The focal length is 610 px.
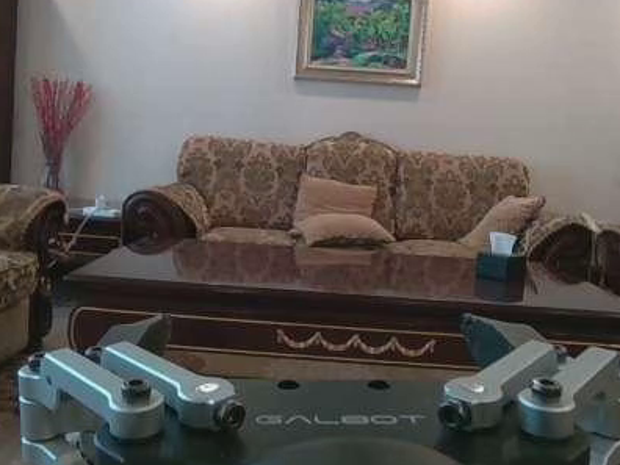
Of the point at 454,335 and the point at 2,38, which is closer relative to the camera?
the point at 454,335

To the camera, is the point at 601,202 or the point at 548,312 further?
the point at 601,202

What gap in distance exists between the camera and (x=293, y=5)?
3.785 m

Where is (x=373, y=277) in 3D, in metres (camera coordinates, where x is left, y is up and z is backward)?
(-0.206, -0.147, -2.046)

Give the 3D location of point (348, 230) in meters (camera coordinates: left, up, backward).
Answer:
(-0.183, 0.011, -3.014)

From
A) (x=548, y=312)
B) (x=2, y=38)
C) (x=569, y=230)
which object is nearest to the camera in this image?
(x=548, y=312)

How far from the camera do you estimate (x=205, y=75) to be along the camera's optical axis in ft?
12.595

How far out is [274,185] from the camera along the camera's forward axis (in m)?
3.597

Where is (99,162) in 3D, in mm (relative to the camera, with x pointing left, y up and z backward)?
(1363, 456, -3896)

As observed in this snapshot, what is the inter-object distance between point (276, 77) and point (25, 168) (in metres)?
1.739

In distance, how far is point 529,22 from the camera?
3.789 meters

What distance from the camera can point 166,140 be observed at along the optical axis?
152.91 inches

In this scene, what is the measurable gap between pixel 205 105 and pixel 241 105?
0.231 metres

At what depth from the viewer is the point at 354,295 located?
177.4 cm

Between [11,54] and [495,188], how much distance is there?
10.221 feet

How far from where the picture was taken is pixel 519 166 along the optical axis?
11.810 feet

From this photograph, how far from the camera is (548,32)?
149.40 inches

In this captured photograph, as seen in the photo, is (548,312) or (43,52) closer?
(548,312)

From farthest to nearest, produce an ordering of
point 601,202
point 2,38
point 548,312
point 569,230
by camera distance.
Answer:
1. point 601,202
2. point 2,38
3. point 569,230
4. point 548,312

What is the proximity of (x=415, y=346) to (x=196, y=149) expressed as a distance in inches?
86.64

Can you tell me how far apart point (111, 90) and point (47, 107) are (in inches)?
16.21

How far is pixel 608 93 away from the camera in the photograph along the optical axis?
3.836 meters

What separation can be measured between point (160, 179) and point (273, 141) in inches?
29.87
